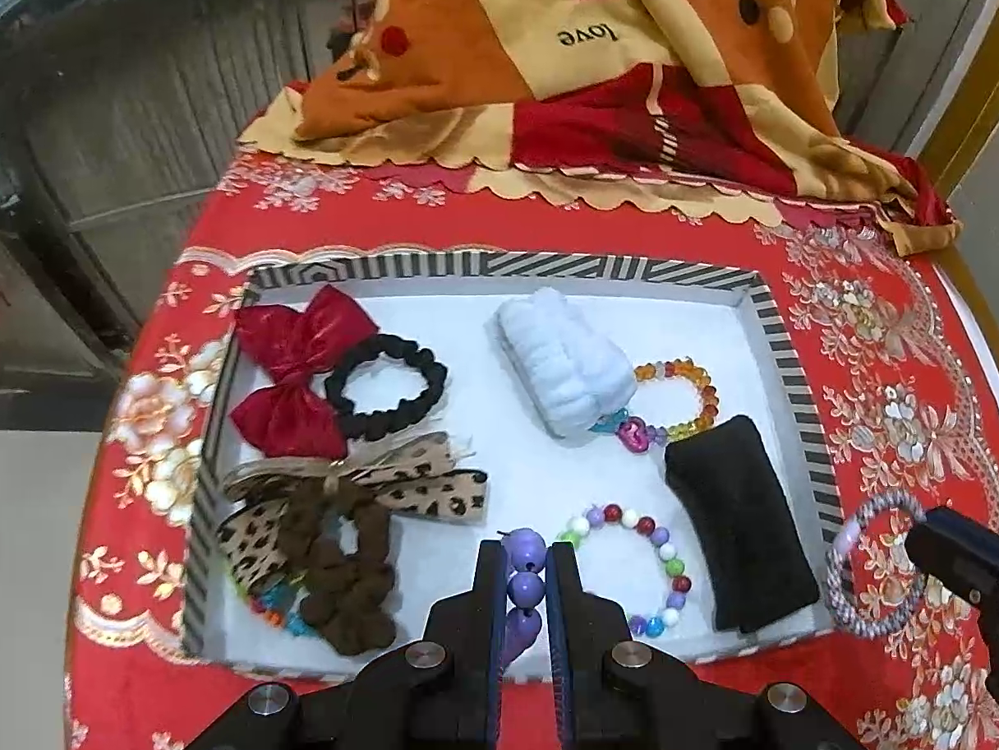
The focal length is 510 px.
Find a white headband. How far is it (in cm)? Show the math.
Location: (566, 362)
Edges: (522, 380), (604, 335)
Apparent size = sqrt((604 - 522)^2 + (380 - 335)^2) = 94 px
Actual size: about 4.9 cm
Distance = focal length * actual size / apparent size = 510 * 4.9 / 94 = 26.6 cm
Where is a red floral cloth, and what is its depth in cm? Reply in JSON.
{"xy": [940, 411], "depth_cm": 31.7}
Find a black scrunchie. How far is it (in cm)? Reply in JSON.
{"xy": [385, 386], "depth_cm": 28.1}
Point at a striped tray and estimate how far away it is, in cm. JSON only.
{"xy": [496, 265], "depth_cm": 29.2}
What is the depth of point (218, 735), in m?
0.05
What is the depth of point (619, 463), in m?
0.27
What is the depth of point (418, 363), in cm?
27.7
